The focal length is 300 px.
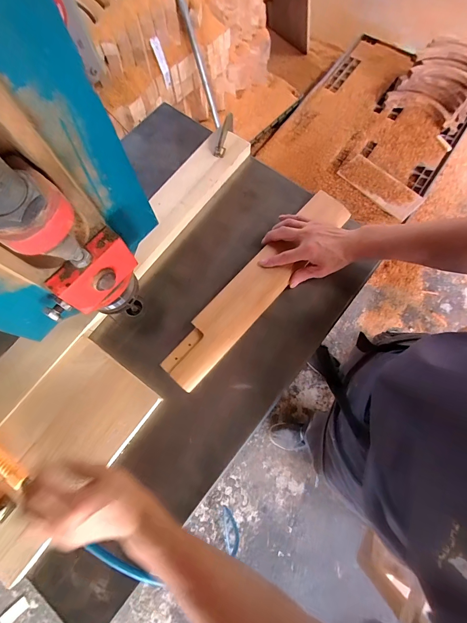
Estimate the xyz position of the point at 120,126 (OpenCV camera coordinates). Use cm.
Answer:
(-43.1, -70.5, 113.8)

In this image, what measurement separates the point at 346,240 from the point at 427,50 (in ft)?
5.887

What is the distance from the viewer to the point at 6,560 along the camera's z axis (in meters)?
0.430

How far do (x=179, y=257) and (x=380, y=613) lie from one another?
4.928ft

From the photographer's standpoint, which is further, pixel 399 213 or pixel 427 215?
pixel 427 215

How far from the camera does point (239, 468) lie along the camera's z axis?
1.300 m

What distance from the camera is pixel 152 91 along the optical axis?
1194 mm

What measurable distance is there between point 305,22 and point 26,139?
2807mm

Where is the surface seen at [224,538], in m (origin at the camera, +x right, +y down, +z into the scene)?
(-0.039, 0.930, 1.225)

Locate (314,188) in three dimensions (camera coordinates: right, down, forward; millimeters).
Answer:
(416, -637, 1544)

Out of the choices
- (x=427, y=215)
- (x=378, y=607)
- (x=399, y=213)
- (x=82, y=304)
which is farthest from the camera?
(x=427, y=215)

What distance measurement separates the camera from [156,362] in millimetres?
570

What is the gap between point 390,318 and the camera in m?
1.473

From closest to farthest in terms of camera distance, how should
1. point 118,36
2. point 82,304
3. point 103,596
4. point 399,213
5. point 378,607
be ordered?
point 82,304, point 103,596, point 118,36, point 378,607, point 399,213

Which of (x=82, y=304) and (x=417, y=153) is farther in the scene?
(x=417, y=153)

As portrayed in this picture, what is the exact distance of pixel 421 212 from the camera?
162.9cm

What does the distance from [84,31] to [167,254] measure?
1.063 feet

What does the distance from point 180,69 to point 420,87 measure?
1336 mm

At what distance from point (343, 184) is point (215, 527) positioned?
168.8 cm

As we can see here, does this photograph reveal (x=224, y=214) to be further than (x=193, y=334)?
Yes

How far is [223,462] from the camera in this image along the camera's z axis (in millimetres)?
479

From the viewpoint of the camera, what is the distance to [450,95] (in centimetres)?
154.2

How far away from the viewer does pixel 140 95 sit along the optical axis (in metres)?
1.159
